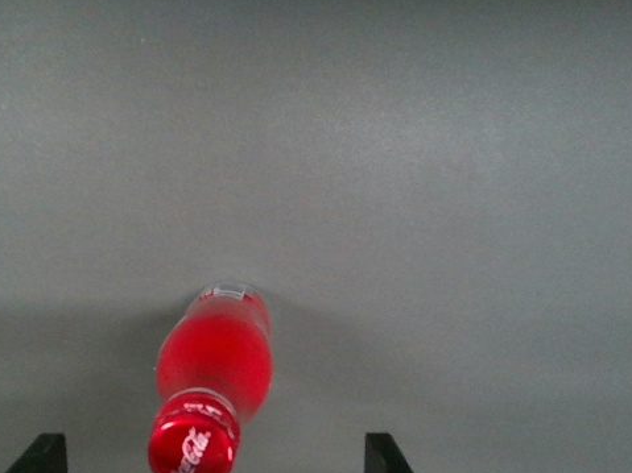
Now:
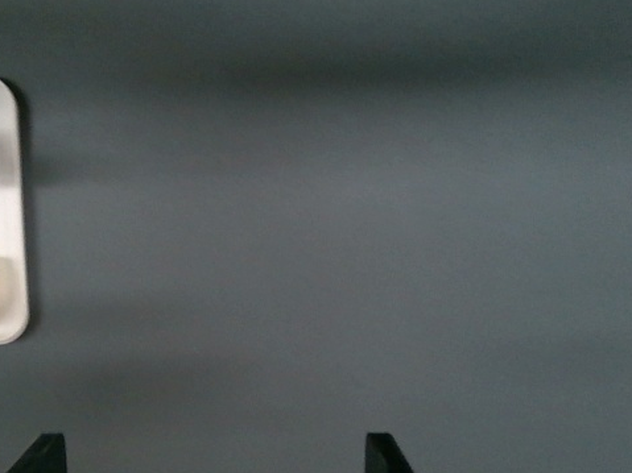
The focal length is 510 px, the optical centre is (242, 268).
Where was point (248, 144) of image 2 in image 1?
[254, 51]
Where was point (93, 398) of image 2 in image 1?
out of view
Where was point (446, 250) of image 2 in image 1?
[545, 237]
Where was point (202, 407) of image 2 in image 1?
hidden
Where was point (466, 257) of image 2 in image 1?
[574, 250]
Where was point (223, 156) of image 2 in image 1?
[215, 66]
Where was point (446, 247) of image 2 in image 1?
[545, 231]
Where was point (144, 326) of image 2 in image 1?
[75, 323]
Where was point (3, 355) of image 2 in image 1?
out of view
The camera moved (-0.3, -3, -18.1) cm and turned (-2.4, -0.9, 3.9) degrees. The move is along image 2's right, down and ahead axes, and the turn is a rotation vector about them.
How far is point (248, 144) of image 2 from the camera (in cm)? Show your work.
In image 1: (254, 51)
Lens distortion: small
With the camera's turn undone = (254, 51) rotated by (2.4, 0.9, -3.9) degrees = (247, 25)
Parallax in y = 25 − 144 = -119 px
Pixels from centre = 25 − 268 = -243 px
Depth = (focal length × move down − pixels from centre × move ahead) ÷ parallax = (510 × (-3) − (-243) × (-18.1)) ÷ (-119) = (-1530 − 4398.3) ÷ (-119) = -5928.3 ÷ (-119) = 49.8 cm
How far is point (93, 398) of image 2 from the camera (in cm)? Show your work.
In image 1: out of view, so can't triangulate
Depth ≈ 53.6 cm
